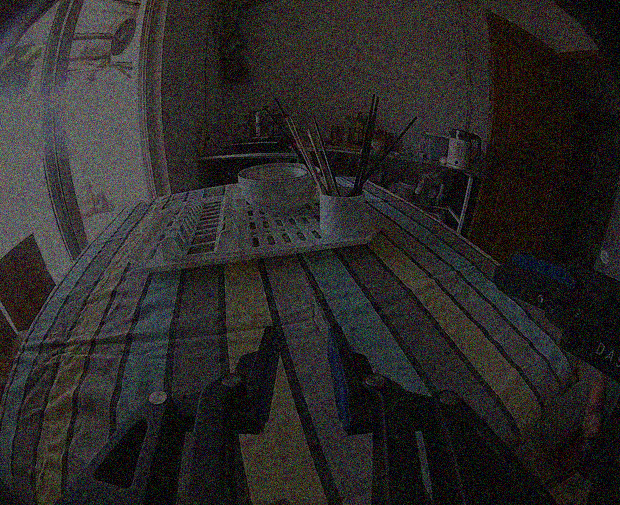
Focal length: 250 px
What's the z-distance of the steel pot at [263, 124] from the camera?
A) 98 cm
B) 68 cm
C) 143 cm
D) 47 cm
C
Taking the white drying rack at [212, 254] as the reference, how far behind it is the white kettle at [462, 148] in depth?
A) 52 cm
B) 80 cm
B
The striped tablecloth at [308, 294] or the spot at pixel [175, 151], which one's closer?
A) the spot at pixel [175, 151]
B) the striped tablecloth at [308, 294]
B
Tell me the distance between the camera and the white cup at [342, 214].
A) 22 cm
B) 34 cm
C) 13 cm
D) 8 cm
B
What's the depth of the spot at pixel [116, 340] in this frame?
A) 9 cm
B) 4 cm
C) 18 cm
C
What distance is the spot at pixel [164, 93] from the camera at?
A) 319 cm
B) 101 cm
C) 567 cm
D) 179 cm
B
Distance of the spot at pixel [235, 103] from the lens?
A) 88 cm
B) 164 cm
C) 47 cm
B
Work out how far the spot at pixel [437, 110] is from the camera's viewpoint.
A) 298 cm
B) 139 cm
B
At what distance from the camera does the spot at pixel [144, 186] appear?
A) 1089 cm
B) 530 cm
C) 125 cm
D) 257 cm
C
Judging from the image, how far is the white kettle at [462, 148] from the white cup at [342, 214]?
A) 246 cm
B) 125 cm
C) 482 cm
B
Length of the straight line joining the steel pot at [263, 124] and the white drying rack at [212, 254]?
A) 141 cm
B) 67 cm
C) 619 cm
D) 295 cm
A
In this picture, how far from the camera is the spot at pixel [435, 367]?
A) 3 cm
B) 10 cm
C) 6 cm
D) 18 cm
D
